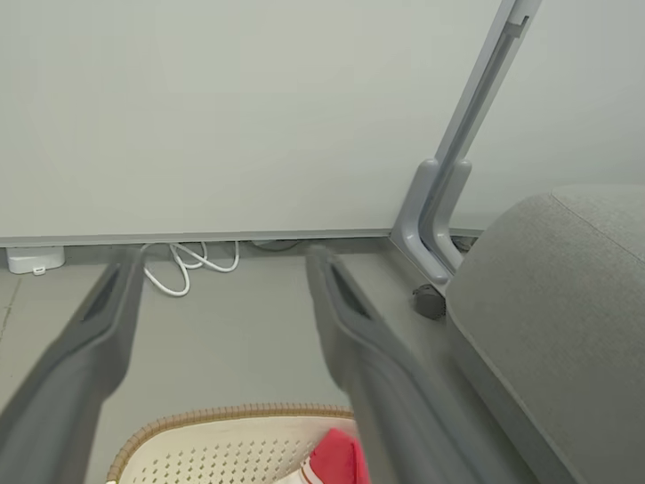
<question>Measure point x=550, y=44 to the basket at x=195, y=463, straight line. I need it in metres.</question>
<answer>Somewhere around 0.857 metres.</answer>
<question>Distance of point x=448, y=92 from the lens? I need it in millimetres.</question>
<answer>The depth is 792 millimetres.</answer>
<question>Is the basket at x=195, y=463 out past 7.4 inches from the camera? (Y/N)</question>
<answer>Y</answer>
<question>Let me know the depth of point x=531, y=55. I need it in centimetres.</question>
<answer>I'd estimate 80.9 centimetres.</answer>
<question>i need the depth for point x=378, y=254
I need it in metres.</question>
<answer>It's about 1.001 metres away.</answer>
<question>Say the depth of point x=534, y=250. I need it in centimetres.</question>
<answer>It's roughly 58.2 centimetres from the lens.</answer>
